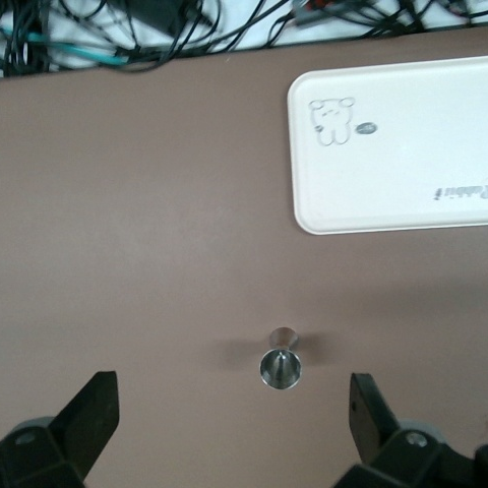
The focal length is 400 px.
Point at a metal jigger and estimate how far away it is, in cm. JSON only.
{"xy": [281, 368], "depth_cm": 45.5}
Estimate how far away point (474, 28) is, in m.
0.523
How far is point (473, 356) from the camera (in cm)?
53.5
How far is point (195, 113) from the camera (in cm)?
56.1
